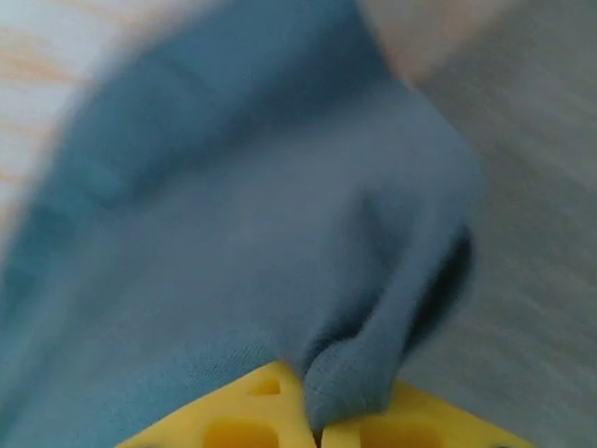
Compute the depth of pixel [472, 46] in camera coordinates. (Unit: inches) 16.9 inches.
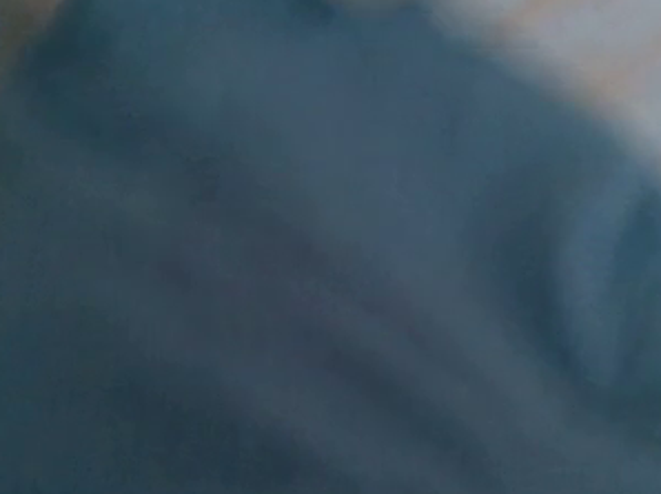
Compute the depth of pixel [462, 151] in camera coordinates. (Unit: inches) 22.7 inches.
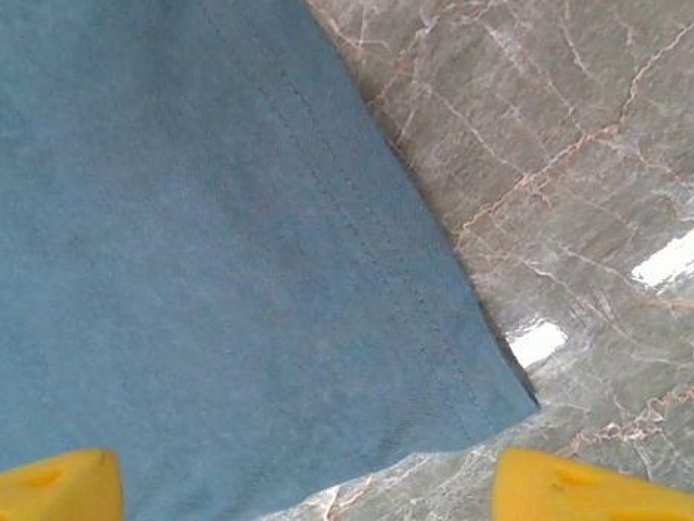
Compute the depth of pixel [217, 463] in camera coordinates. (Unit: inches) 6.7 inches.
